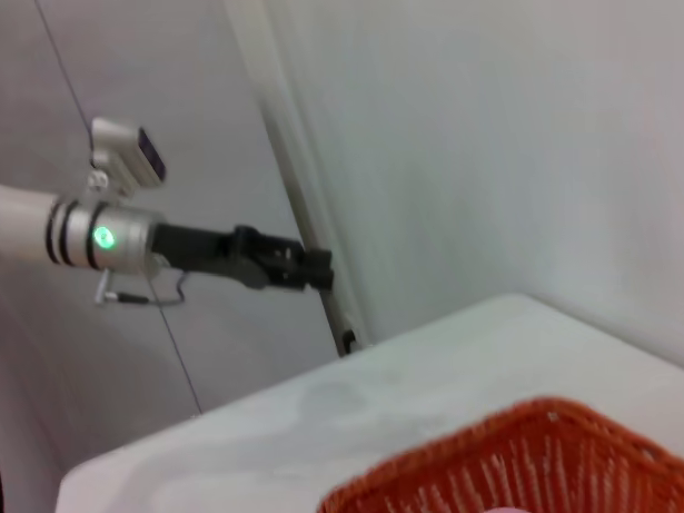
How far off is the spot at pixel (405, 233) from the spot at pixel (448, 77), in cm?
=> 37.7 cm
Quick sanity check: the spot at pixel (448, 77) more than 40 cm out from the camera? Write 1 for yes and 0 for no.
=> 1
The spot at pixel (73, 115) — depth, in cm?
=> 145.7 cm
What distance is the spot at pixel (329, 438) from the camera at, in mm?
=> 675 mm
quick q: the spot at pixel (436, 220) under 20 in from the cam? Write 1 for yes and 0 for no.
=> 0
